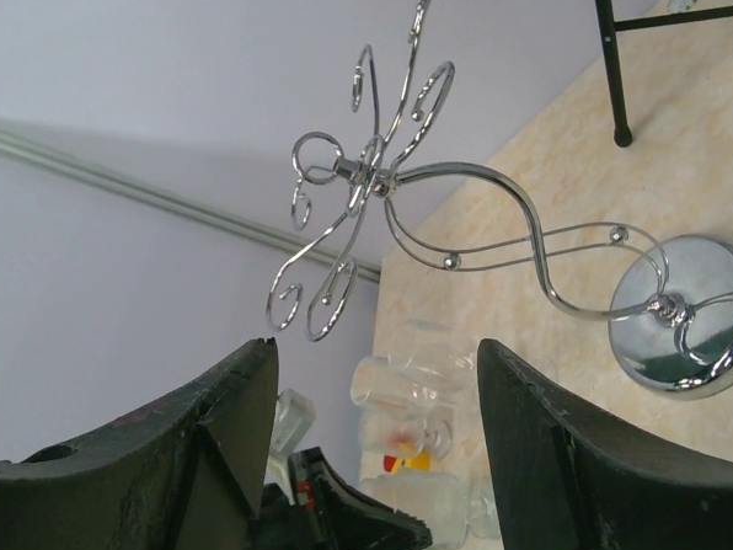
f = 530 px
So how much further back is the surface at <273, 203> than the surface at <493, 521>, then?
A. 45.5 centimetres
B. 64.2 centimetres
C. 32.3 centimetres
A. 45.5 centimetres
Say the depth of the surface at <201, 287>.
A. 340.1 centimetres
B. 152.8 centimetres
C. 227.9 centimetres
D. 102.4 centimetres
D. 102.4 centimetres
Compute the depth of the surface at <731, 318> in camera coordinates.
A. 80.5 centimetres
B. 40.3 centimetres
B. 40.3 centimetres
